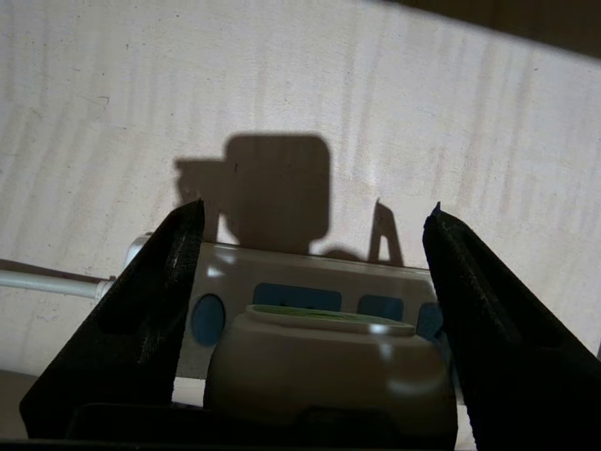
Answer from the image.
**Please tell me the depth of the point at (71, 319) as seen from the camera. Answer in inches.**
7.0

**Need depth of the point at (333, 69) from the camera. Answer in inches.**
7.0

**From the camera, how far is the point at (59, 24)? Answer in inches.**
6.5

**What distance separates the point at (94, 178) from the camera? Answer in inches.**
6.7

